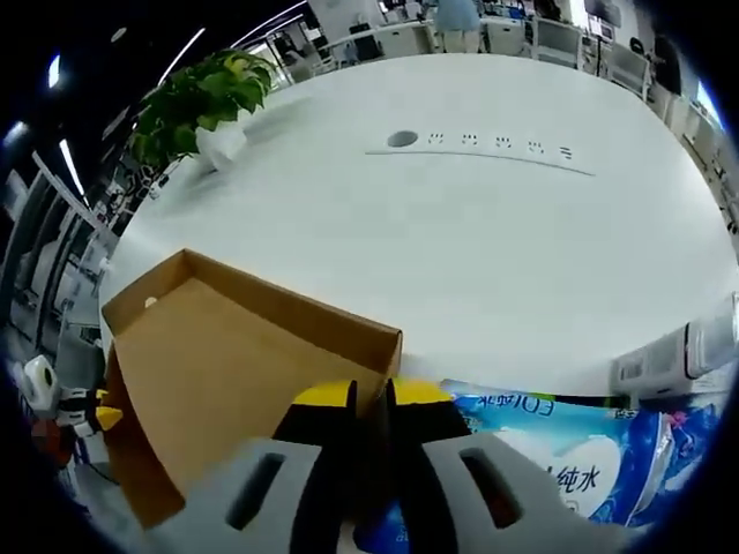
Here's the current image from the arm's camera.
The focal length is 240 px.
Estimate depth: the spot at pixel (410, 226).
[A] 8.0 cm
[B] 4.9 cm
[C] 20.9 cm
[D] 12.9 cm
-> C
What's the range from the camera to the spot at pixel (281, 472)?
[A] 4.6 cm
[B] 15.7 cm
[C] 8.5 cm
[D] 29.0 cm
-> A
If you measured from the camera, would the spot at pixel (348, 278) or the spot at pixel (446, 83) be closer?
[A] the spot at pixel (348, 278)
[B] the spot at pixel (446, 83)
-> A
Report the depth value at the spot at pixel (361, 215).
[A] 23.4 cm
[B] 16.4 cm
-> A
depth of the spot at pixel (433, 308)
[A] 30.1 cm
[B] 16.9 cm
-> B
Can you estimate how far the spot at pixel (361, 215) is from the spot at pixel (410, 226)?
[A] 9.1 cm
[B] 3.0 cm
[C] 15.9 cm
[D] 5.2 cm
-> D
Please tell me the depth of the spot at pixel (410, 281) as seen from the camera.
[A] 4.4 cm
[B] 18.5 cm
[C] 9.1 cm
-> B
